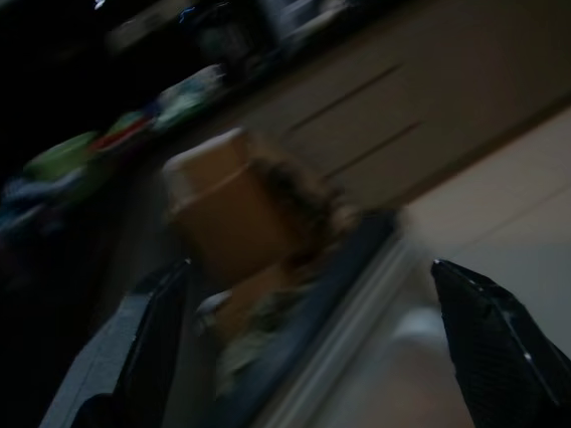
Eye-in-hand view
* **closest between the spot at [127, 377] and the spot at [175, 215]:** the spot at [127, 377]
* **the spot at [458, 323] / the spot at [295, 182] distance:** 85 cm
* **Euclidean distance the spot at [175, 215] to the spot at [127, 377]:** 89 cm
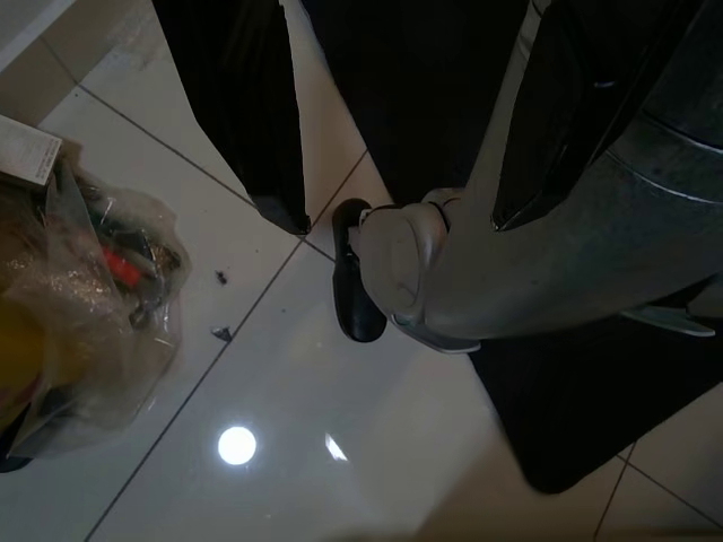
* **closest between the spot at [310, 73] and the spot at [650, 203]:** the spot at [650, 203]
* **the spot at [650, 203] / the spot at [292, 154] distance:** 10 cm
* **Euclidean distance the spot at [76, 67] to the spot at [310, 73]:** 30 cm
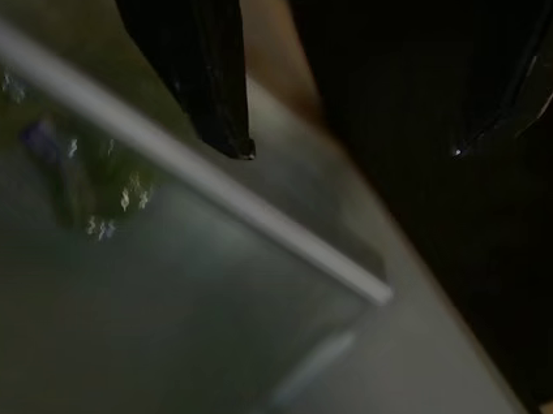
* **closest between the spot at [188, 29] and the spot at [60, 216]:** the spot at [188, 29]
* **the spot at [116, 211] / the spot at [60, 216] distance:** 4 cm
